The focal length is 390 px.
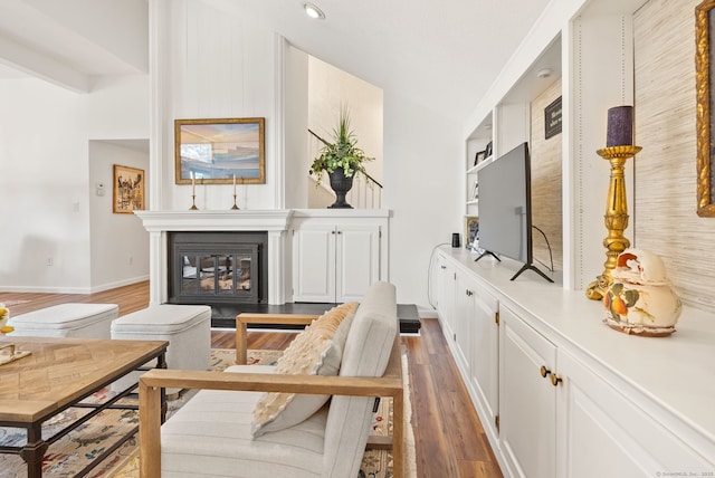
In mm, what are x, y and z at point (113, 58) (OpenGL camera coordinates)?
(-3108, 2297, -4914)

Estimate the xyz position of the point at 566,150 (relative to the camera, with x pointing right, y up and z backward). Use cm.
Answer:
(87, 37, -161)

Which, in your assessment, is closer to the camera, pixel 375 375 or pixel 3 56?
pixel 375 375

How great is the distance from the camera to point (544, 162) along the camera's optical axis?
241cm

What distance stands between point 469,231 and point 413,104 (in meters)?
1.50

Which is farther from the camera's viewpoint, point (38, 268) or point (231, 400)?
point (38, 268)

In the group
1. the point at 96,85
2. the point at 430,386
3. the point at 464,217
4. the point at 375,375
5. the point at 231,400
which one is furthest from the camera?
the point at 96,85

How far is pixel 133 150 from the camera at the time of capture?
6418 millimetres

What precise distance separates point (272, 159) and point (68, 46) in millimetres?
2875

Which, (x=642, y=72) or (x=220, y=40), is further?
(x=220, y=40)

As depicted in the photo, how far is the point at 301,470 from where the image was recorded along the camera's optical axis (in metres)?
1.11

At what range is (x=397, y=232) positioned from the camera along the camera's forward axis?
4.21 metres

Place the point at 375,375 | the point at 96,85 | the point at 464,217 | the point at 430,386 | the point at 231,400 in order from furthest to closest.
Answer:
1. the point at 96,85
2. the point at 464,217
3. the point at 430,386
4. the point at 231,400
5. the point at 375,375

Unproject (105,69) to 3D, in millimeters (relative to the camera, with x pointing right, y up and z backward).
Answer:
(-3455, 2321, -5293)

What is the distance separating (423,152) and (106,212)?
4.90 meters

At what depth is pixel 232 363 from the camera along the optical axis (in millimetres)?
2922

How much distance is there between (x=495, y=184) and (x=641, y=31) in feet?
3.29

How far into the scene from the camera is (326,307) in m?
4.14

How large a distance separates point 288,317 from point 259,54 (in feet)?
11.4

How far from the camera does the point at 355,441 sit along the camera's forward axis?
44.1 inches

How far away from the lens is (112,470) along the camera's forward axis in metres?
1.62

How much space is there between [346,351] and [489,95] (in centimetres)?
235

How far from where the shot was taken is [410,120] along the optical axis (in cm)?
417
